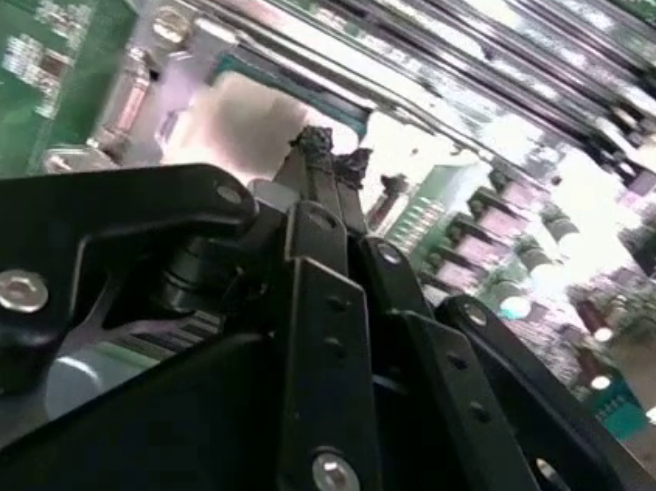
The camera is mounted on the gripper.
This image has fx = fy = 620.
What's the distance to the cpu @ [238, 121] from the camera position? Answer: 15.4 cm
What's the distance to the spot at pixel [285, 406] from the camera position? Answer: 6.9 cm
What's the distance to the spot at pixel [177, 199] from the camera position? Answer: 10.1 cm
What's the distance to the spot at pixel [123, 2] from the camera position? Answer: 14.2 cm
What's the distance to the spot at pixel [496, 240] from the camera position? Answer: 18.6 cm
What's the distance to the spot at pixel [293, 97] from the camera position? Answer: 15.2 cm
